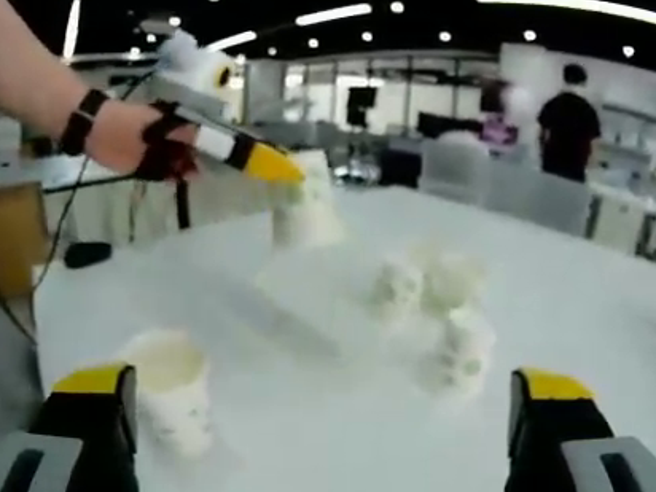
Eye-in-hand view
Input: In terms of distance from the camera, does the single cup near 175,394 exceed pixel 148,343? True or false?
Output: false
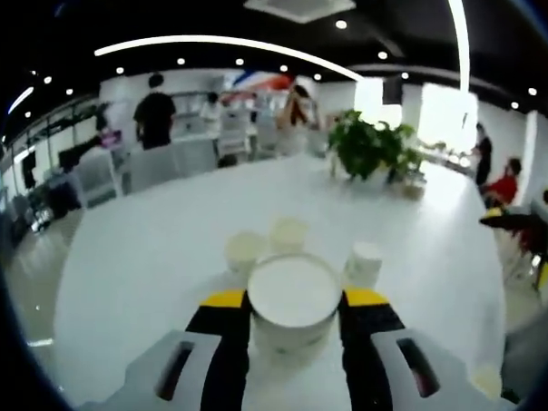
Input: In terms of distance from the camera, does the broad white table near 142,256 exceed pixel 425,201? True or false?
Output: false
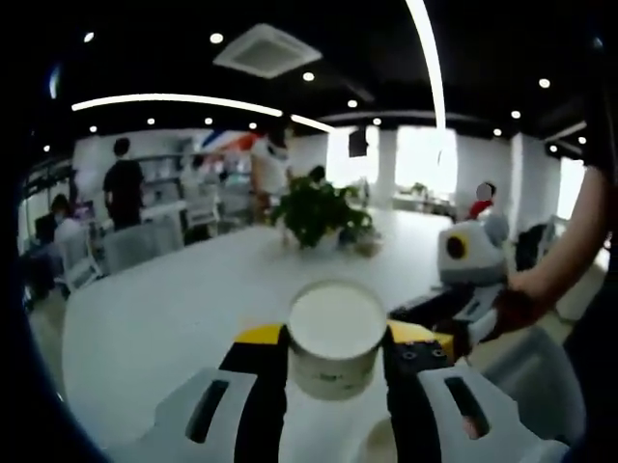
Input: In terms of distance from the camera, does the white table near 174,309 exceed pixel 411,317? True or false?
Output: true
